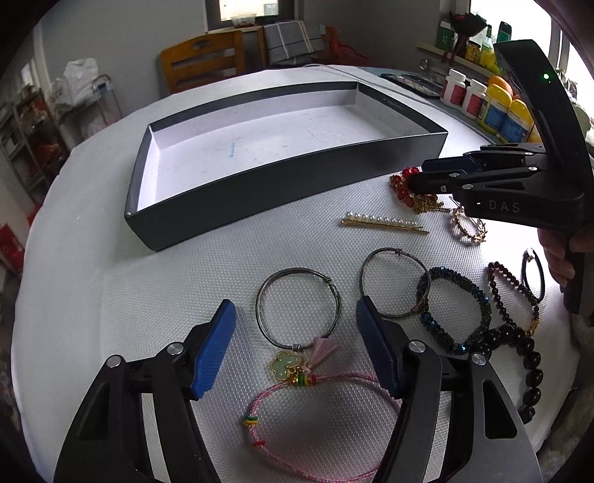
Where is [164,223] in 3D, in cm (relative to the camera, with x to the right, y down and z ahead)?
(-8.7, -1.5, 13.2)

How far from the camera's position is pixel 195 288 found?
133 millimetres

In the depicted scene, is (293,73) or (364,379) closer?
(364,379)

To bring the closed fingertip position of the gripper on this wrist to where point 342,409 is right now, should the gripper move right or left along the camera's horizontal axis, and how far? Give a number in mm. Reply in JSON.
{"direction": "right", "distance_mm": 24}

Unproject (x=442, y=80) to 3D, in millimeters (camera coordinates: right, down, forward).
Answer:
(495, -560, 500)

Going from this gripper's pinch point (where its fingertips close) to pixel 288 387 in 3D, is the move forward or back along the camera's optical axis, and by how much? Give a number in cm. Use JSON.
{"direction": "back", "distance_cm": 3.0}

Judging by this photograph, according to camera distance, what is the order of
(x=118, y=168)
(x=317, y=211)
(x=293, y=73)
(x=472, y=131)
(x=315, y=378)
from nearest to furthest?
(x=315, y=378)
(x=317, y=211)
(x=118, y=168)
(x=472, y=131)
(x=293, y=73)

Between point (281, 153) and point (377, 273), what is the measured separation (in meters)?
0.145

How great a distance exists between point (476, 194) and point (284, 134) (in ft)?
0.661

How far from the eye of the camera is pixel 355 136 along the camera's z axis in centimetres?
23.3

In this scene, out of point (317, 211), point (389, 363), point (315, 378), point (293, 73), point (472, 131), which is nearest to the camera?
point (389, 363)

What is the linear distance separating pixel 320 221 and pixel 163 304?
0.403ft

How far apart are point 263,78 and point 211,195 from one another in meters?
0.443

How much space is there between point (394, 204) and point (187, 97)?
1.547 feet

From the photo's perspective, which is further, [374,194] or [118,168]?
[118,168]

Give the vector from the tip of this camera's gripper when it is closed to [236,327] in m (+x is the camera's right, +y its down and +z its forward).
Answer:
(-0.034, 0.011, -0.011)

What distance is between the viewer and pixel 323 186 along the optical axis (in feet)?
0.575

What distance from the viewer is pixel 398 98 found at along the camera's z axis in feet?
1.136

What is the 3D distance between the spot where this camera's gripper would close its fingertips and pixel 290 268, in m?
0.023

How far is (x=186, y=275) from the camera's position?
139 mm

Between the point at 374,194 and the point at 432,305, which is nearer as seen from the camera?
the point at 432,305

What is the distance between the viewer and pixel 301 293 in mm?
132

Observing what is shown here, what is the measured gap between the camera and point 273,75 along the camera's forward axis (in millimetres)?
427

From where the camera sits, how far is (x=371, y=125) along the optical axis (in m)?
0.254

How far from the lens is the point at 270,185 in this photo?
5.92 inches

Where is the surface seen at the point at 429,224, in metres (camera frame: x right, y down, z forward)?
(0.107, -0.017, 0.161)

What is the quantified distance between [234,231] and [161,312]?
0.250 feet
